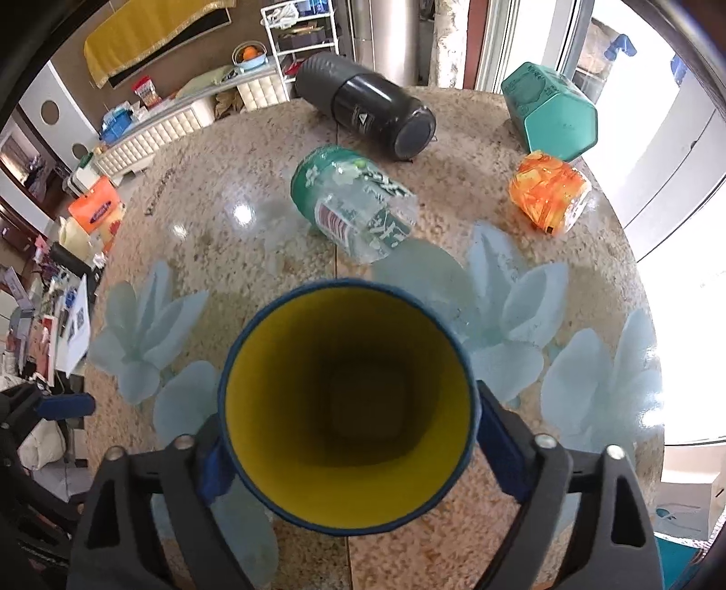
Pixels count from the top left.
<question>Give the pixel coordinates of the teal hexagonal box. Answer "absent" if you can't see it.</question>
<answer>x=553, y=113</answer>
<question>Locate an orange packet and estimate the distance from the camera (m). Answer "absent" if you can't see it.</question>
<answer>x=549, y=191, 0.171 meters</answer>
<question>Give the pixel coordinates of a black cylinder. Answer "absent" if you can't see it.</question>
<answer>x=367, y=108</answer>
